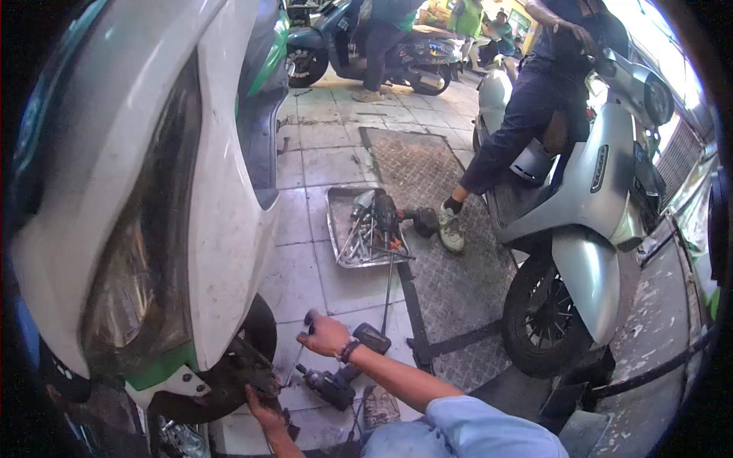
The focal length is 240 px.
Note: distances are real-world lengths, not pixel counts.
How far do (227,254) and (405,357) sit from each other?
0.706m

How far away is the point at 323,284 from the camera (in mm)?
803

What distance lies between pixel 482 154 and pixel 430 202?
37.1 cm

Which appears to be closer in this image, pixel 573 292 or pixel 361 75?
pixel 573 292

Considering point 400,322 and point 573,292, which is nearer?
point 573,292

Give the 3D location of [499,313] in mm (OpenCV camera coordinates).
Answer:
(552, 367, 832)

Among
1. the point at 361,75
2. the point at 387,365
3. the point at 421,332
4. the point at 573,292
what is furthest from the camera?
the point at 361,75

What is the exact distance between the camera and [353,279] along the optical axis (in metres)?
0.828

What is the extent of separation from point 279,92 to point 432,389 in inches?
39.47

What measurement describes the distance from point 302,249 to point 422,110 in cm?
164.5

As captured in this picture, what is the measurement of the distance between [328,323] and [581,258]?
0.698 metres

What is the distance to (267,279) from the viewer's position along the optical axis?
2.543ft

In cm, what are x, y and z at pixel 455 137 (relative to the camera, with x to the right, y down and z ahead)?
(67.5, -69.6, 164.7)

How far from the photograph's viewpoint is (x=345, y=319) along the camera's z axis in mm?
750

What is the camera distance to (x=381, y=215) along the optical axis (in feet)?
2.972

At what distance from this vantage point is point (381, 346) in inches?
26.03

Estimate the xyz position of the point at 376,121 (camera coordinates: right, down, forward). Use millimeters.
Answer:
(62, -752, 1561)

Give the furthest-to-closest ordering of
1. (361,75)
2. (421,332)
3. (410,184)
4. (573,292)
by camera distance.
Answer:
(361,75)
(410,184)
(421,332)
(573,292)

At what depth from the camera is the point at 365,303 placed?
791 millimetres

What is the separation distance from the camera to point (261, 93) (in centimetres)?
67.8

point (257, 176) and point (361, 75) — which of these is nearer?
point (257, 176)

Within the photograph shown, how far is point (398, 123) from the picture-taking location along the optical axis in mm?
1586

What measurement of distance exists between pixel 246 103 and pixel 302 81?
1.439 m
